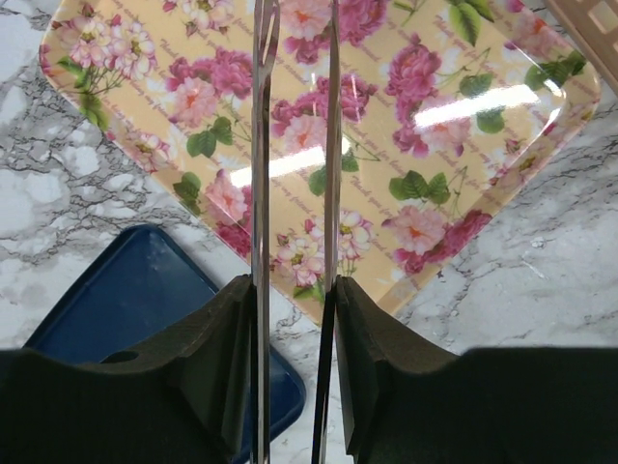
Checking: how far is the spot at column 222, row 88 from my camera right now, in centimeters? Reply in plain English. The estimated depth of the spot at column 222, row 88 from the camera is 24.7 cm.
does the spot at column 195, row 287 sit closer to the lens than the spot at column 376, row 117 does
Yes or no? No.
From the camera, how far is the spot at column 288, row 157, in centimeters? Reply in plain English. Relative to the camera, the spot at column 288, row 157 sits at a depth of 24.6 cm.
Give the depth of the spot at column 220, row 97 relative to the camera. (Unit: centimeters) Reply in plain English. The depth of the spot at column 220, row 97 is 24.8 cm.
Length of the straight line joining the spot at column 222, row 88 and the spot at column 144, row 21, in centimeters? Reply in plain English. As the crow flies, the spot at column 222, row 88 to the spot at column 144, row 21 is 7.1 cm.
